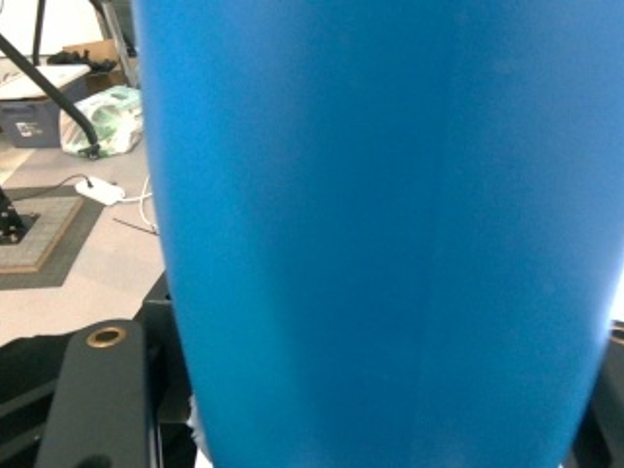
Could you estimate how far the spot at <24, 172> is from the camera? Estimated at 1.988 meters.
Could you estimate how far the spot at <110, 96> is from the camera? Estimated at 2.242 meters.
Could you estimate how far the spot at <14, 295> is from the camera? Estimated at 1.341 meters.
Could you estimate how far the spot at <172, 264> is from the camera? Estimated at 0.063 meters.
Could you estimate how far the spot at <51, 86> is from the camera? Estimated at 1.915 meters.
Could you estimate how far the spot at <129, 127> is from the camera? Estimated at 2.172 meters.
